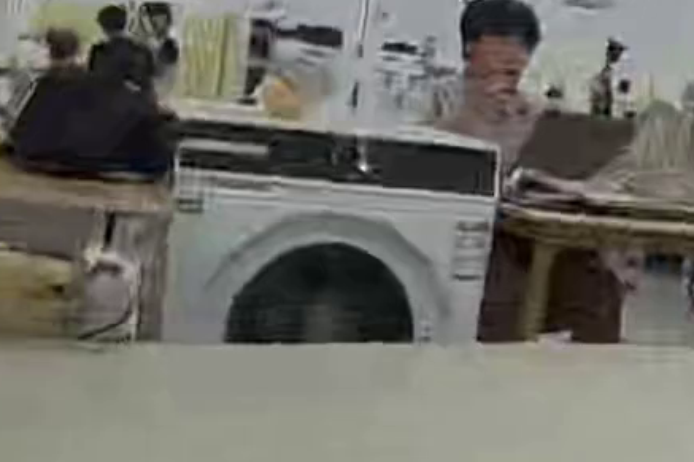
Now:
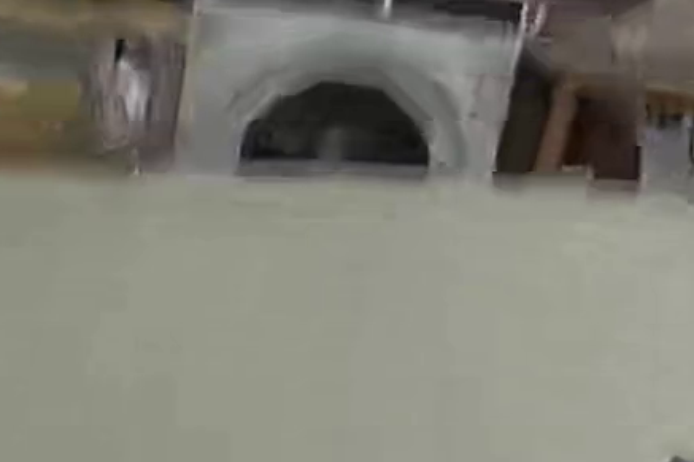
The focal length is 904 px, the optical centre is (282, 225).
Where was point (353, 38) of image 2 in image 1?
[334, 201]
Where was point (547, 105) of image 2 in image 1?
[526, 267]
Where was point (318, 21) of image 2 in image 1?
[298, 186]
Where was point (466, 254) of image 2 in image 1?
[441, 406]
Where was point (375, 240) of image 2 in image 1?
[351, 396]
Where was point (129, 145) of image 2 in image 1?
[120, 315]
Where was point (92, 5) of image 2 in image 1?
[84, 175]
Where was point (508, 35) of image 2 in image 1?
[485, 190]
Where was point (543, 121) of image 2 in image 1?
[524, 283]
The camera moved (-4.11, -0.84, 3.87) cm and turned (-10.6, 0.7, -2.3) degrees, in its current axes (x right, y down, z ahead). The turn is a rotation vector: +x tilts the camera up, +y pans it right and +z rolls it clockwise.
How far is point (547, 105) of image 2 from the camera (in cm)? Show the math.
In image 1: (526, 267)
Lens distortion: too large to triangulate
Estimated depth: about 167.3 cm
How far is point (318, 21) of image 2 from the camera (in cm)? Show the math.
In image 1: (298, 186)
Lens distortion: small
Corrected for the turn = (298, 186) rotated by (10.6, -0.7, 2.3) degrees = (292, 16)
Disparity in x = 292 - 318 = -26 px
Pixels from centre = 292 - 282 = 10 px
Depth = (focal length * move right - pixels from centre * move ahead) / disparity = (904 * (-4.11) - 10 * 3.87) / (-26) = (-3715.44 - 38.7) / (-26) = -3754.14 / (-26) = 144.4 cm
